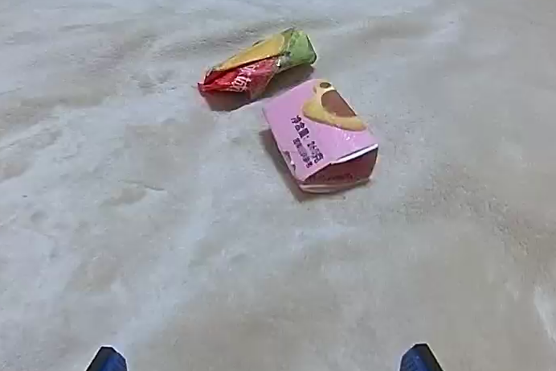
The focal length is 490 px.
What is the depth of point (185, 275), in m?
0.199
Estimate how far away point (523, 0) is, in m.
0.444
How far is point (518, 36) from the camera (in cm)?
36.7
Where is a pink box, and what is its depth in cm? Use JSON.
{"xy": [325, 140], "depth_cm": 23.2}
